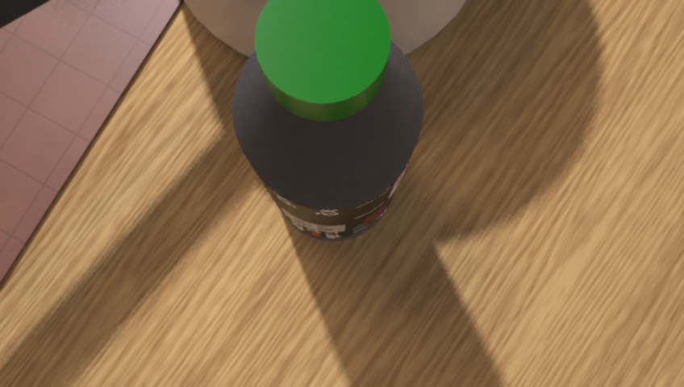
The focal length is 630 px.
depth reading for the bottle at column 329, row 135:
157 mm.
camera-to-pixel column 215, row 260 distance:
287 mm.
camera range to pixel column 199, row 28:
308 mm.
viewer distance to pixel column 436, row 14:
275 mm.
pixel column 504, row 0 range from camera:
310 mm.
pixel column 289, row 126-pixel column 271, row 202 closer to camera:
Pixel column 289, row 126.
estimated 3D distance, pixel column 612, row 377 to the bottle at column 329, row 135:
196 mm.
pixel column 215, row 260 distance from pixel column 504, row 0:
188 mm.
